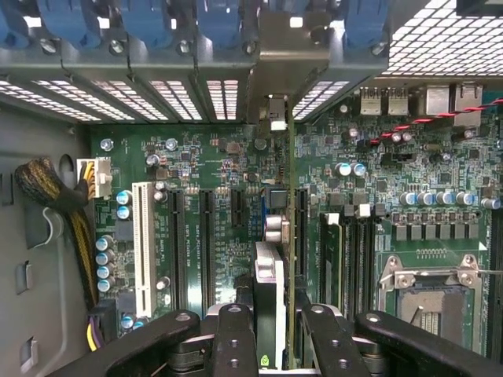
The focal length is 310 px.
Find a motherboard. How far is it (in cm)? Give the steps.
Position in the image: (394, 217)
Edges: (95, 215), (490, 232)
Span in the image = sqrt((490 - 95)^2 + (232 - 215)^2) = 395 px
True span ≈ 27.5 cm
Depth = focal length * true span / span in the image = 310 * 27.5 / 395 = 21.6 cm
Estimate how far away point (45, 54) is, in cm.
9.3
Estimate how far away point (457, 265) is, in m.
0.22
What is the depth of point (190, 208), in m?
0.21
